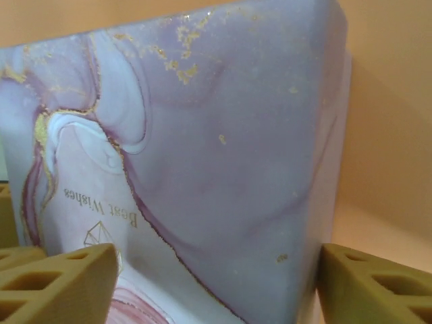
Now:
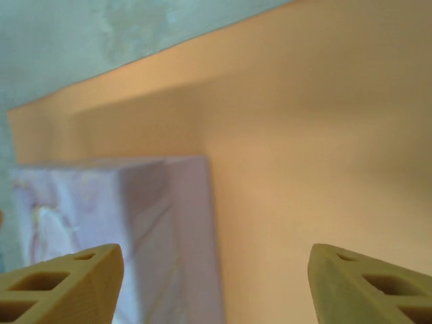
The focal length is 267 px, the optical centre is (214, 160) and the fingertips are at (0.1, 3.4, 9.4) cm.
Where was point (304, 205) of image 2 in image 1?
out of view
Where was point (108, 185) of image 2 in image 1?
[279, 33]
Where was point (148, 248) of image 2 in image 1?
[319, 184]
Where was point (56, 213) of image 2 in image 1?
[89, 121]
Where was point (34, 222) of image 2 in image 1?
[35, 143]
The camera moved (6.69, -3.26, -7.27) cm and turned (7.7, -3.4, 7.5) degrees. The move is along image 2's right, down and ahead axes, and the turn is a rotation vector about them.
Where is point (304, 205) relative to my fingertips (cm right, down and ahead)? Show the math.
In image 1: out of view, so can't triangulate
Depth: about 14.1 cm
Right of the camera = (x - centre x) * depth / focal length = (304 - 214) * 14.1 / 267 = 4.8 cm
Down from the camera = (y - centre y) * depth / focal length = (205 - 160) * 14.1 / 267 = 2.4 cm
Offset = (right, down, depth) - fingertips = (4.8, 2.4, 14.1) - (0.1, 3.4, 9.4) = (4.7, -1.0, 4.7) cm
Would closing now pinch that exact spot? no
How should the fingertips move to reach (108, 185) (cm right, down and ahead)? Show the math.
In image 1: (279, 33)
Lens distortion: small
Without the rotation = (279, 33) rotated by (-7.7, 3.4, -7.5) degrees = (278, 65)
Disparity in x = 278 - 108 = 170 px
Pixels from centre = 278 - 214 = 64 px
Depth = (focal length * move right - pixels from centre * move ahead) / disparity = (267 * 6.69 - 64 * (-7.27)) / 170 = (1786.23 - (-465.28)) / 170 = 2251.51 / 170 = 13.2 cm
Right of the camera = (x - centre x) * depth / focal length = (108 - 214) * 13.2 / 267 = -5.2 cm
Down from the camera = (y - centre y) * depth / focal length = (185 - 160) * 13.2 / 267 = 1.2 cm
Offset = (right, down, depth) - fingertips = (-5.2, 1.2, 13.2) - (0.1, 3.4, 9.4) = (-5.3, -2.2, 3.8) cm
Would closing now pinch that exact spot? no
